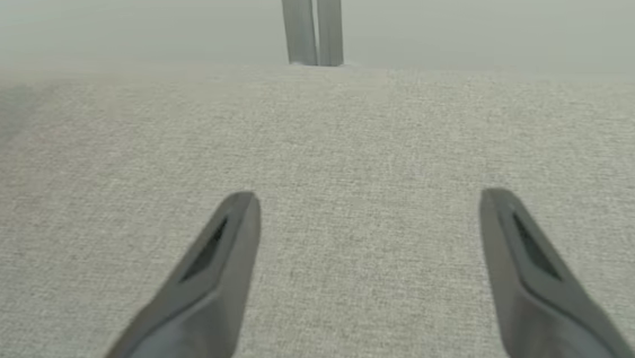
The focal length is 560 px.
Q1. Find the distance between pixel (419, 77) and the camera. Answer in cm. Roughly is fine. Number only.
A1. 41

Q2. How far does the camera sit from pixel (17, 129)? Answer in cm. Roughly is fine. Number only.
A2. 37

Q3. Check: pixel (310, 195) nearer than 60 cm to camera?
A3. yes

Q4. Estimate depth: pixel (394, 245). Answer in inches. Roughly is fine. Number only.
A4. 10

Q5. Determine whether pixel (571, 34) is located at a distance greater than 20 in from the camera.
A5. yes

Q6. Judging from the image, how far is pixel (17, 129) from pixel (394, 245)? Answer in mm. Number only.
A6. 262

